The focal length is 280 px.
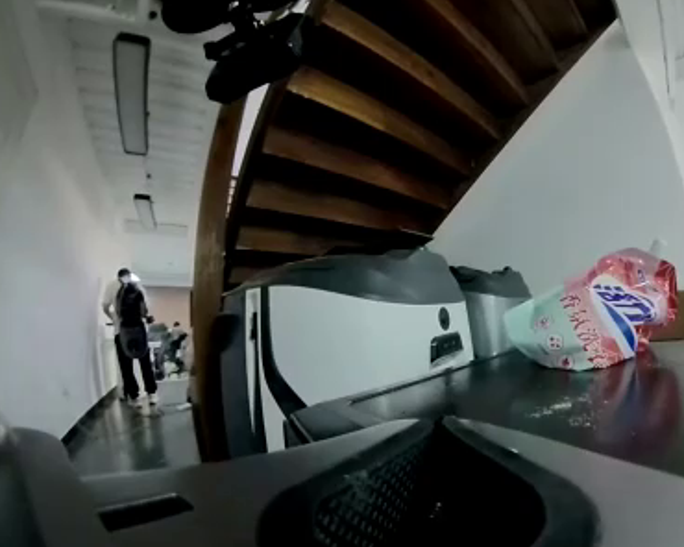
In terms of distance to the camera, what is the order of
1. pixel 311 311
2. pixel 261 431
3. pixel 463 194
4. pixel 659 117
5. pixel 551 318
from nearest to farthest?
pixel 551 318 → pixel 311 311 → pixel 261 431 → pixel 659 117 → pixel 463 194

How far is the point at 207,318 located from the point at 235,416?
89.4 cm

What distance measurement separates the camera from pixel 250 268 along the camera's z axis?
1.914m

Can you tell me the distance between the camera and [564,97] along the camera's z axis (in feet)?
3.798

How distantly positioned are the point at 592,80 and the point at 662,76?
791mm

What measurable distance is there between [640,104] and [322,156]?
1.773 meters

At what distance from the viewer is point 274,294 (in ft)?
2.122

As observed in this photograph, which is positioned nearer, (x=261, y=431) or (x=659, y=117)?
(x=261, y=431)

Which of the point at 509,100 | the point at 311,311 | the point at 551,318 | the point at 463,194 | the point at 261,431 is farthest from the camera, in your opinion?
the point at 463,194

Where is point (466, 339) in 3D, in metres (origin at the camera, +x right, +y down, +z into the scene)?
(0.337, 0.187, 0.712)

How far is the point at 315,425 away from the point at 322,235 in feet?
5.698

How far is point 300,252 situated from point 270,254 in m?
0.183

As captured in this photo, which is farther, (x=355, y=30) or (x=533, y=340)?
(x=355, y=30)

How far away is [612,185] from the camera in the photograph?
0.971 metres

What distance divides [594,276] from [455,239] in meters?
1.668

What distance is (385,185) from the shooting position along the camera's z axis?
1590 mm

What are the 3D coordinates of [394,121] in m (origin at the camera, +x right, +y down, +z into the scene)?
(0.233, -0.788, 1.333)

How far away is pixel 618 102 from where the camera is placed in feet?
2.952

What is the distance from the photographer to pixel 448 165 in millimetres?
1568

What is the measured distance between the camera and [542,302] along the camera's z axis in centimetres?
32.1

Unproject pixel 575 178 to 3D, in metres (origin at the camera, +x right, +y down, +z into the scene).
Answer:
(1.252, -0.554, 1.142)

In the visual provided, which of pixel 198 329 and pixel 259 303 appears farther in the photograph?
pixel 198 329

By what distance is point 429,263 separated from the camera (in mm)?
653
